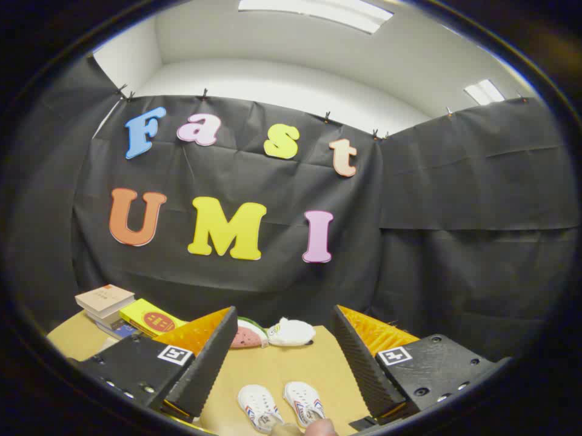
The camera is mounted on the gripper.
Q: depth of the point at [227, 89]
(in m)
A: 1.070
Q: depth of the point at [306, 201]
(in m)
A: 1.033
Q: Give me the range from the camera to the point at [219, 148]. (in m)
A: 0.951
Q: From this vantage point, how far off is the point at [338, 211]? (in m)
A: 1.055
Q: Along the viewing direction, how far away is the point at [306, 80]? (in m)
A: 1.292
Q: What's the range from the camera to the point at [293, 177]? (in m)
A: 1.046
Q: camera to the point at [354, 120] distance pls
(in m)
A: 1.288
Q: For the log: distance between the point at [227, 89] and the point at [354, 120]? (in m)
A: 1.001
